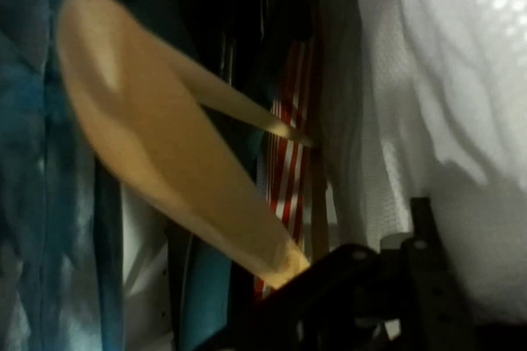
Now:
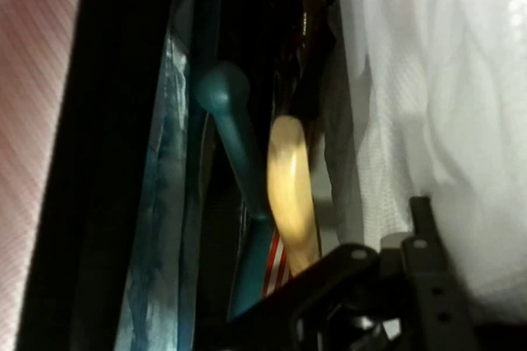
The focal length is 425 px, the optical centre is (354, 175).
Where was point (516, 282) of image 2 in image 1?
moved
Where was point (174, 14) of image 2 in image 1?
out of view
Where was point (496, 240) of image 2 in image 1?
moved
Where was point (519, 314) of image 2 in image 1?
on the gripper
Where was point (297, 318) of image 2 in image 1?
on the gripper
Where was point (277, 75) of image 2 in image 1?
out of view
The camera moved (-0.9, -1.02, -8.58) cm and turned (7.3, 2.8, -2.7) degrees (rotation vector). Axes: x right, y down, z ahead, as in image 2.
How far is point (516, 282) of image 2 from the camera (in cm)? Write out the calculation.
In image 1: it moved, so can't triangulate
Estimated depth ≈ 10.6 cm
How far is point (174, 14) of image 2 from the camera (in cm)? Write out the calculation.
In image 1: out of view, so can't triangulate
Estimated depth ≈ 25.3 cm
